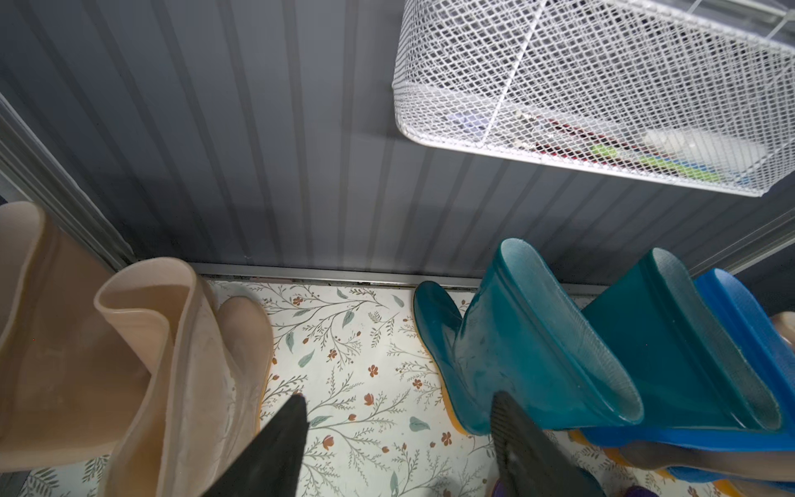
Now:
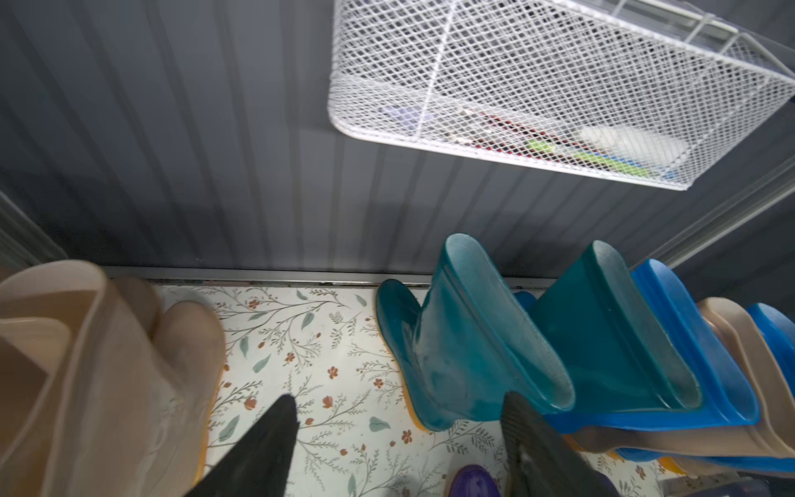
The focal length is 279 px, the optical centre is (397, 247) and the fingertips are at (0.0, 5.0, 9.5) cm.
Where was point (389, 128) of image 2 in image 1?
[457, 134]
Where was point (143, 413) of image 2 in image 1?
[219, 401]
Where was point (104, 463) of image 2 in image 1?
[195, 444]
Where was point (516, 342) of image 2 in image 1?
[573, 350]
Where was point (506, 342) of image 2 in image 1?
[567, 350]
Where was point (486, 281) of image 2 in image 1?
[543, 287]
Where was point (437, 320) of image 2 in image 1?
[485, 324]
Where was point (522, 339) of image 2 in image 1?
[580, 347]
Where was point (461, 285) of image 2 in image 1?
[518, 291]
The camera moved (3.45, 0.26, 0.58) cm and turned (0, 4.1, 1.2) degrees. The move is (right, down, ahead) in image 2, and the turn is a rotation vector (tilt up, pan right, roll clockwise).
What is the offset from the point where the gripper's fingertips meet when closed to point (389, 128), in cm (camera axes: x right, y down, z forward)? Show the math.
In image 1: (457, 134)
Lens distortion: small
With the camera's turn undone = (457, 134) rotated by (0, -4.1, -1.2) degrees = (434, 134)
Shift in x = 434 - 389 = 45 px
Pixels from centre = 434 - 397 = 37 px
Depth = (focal length × move right - pixels from centre × move ahead) / shift = (279 × 3.45 - 37 × 0.58) / 45 = (962.55 - 21.46) / 45 = 941.09 / 45 = 20.9 cm
Right of the camera ≈ -0.6 cm
Down from the camera ≈ -8.4 cm
Offset = (right, down, depth) - fingertips = (-0.6, -8.4, 20.9) - (0.0, 5.0, 9.5) = (-0.6, -13.4, 11.4) cm
If I closed now, would that point be between the fingertips? no
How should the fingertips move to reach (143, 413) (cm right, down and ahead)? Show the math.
In image 1: (219, 401)
Lens distortion: small
With the camera's turn undone = (219, 401) rotated by (0, -4.1, -1.2) degrees = (193, 413)
Shift in x = 193 - 143 = 50 px
Pixels from centre = 193 - 397 = -204 px
Depth = (focal length × move right - pixels from centre × move ahead) / shift = (279 × 3.45 - (-204) × 0.58) / 50 = (962.55 - (-118.32)) / 50 = 1080.87 / 50 = 21.6 cm
Right of the camera ≈ -19.7 cm
Down from the camera ≈ 12.1 cm
Offset = (right, down, depth) - fingertips = (-19.7, 12.1, 21.6) - (0.0, 5.0, 9.5) = (-19.7, 7.1, 12.1) cm
If I closed now, would that point be between the fingertips? no
